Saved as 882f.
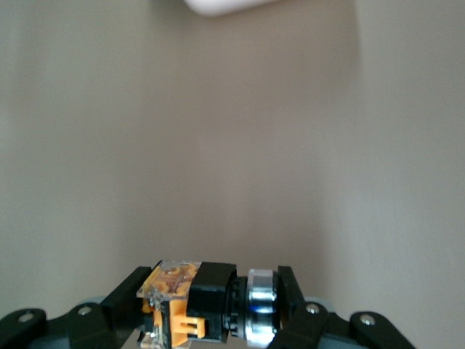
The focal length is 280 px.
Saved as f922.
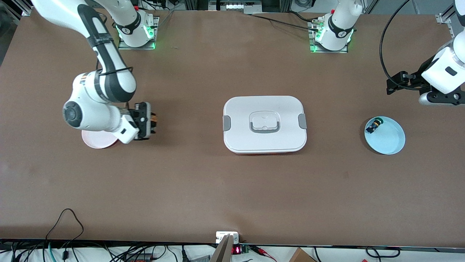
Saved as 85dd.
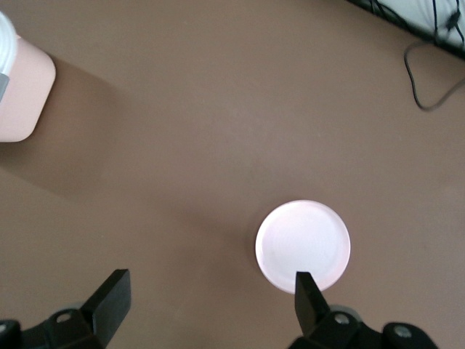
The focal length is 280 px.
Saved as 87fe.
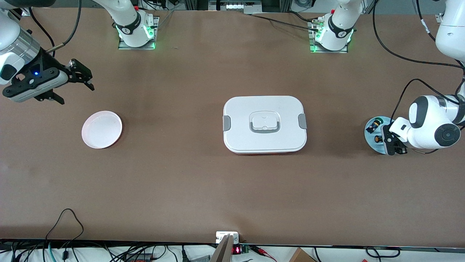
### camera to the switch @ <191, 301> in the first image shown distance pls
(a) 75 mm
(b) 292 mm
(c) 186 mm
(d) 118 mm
d

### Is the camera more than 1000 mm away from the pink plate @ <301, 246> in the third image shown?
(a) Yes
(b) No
b

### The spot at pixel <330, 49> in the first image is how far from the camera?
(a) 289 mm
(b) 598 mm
a

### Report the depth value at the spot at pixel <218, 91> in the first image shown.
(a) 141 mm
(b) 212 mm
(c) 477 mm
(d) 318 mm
d

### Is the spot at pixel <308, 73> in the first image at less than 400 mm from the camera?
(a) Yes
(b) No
a

